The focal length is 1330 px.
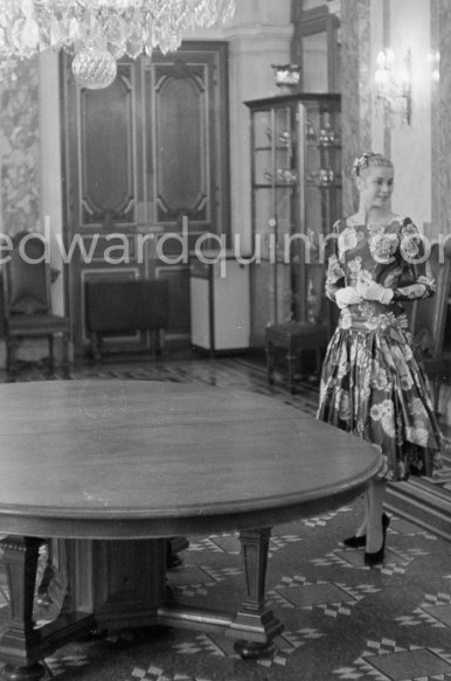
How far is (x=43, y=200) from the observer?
36.6ft

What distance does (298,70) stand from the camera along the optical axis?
10548 millimetres

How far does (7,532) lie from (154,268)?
8.06m

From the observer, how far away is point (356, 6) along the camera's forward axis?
927cm

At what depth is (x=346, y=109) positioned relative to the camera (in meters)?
9.54

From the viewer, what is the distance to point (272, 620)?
14.6 feet

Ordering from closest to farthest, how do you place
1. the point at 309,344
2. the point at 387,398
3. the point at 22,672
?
the point at 22,672
the point at 387,398
the point at 309,344

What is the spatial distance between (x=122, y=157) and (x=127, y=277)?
106 cm

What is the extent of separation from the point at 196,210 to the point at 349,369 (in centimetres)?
656

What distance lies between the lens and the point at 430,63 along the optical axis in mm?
8466

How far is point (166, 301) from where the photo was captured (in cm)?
1164

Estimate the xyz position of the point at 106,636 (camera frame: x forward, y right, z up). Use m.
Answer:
(4.53, -0.40, -1.00)

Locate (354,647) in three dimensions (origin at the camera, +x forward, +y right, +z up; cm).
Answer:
(449, 43, -102)

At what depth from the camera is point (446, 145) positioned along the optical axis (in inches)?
327

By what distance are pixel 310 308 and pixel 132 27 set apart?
171 inches

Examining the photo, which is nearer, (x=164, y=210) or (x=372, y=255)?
(x=372, y=255)

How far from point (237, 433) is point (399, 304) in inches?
51.2

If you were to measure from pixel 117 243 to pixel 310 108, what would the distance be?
96.8 inches

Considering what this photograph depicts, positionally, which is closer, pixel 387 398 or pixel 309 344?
pixel 387 398

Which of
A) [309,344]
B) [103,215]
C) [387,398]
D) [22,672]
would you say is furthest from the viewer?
[103,215]

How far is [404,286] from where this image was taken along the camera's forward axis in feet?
17.8

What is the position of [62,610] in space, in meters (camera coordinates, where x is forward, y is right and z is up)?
(4.60, -0.56, -0.92)

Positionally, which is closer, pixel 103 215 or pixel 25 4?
pixel 25 4
